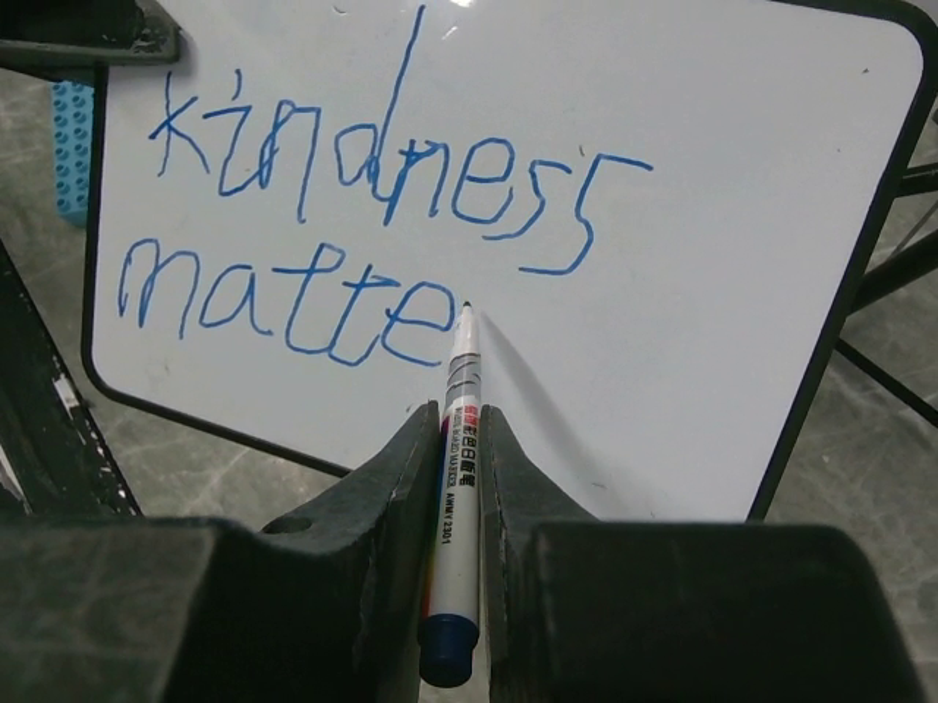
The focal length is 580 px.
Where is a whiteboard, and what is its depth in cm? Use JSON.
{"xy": [639, 179], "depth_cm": 19.3}
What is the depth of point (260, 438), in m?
0.25
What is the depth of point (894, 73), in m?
0.17
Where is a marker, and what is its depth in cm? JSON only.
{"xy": [447, 633], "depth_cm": 8.6}
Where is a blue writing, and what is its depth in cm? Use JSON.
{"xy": [493, 139], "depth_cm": 20.1}
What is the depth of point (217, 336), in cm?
24.2
